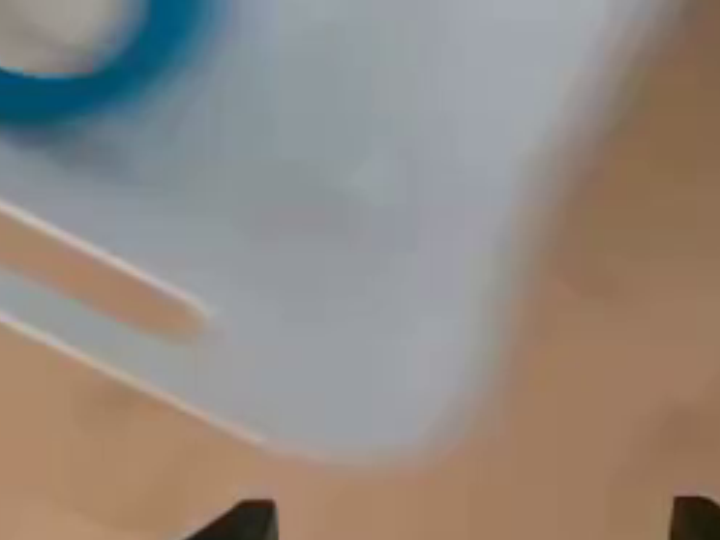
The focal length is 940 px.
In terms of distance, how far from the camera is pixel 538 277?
21.3 centimetres

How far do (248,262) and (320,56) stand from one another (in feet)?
0.157

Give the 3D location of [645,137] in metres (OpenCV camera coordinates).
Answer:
(0.061, -0.028, 0.202)

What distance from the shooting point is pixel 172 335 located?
221 millimetres

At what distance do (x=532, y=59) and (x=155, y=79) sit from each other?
0.252 feet

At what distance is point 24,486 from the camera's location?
0.787ft

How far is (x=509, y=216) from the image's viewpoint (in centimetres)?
20.8

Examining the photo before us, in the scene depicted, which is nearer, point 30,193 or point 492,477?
point 30,193

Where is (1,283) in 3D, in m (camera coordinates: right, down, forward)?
(-0.083, 0.003, 0.218)

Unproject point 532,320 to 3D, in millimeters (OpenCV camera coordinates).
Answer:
(40, 12, 217)

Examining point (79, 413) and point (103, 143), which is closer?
point (103, 143)

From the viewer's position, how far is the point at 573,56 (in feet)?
0.643

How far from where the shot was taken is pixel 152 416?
230 mm

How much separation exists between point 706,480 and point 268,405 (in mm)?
110

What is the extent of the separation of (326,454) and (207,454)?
0.098ft

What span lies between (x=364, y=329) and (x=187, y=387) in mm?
46

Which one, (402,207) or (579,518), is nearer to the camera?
(402,207)

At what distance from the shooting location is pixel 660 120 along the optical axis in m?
0.200

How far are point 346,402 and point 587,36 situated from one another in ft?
0.322

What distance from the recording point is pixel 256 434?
231mm

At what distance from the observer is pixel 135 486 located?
0.781ft
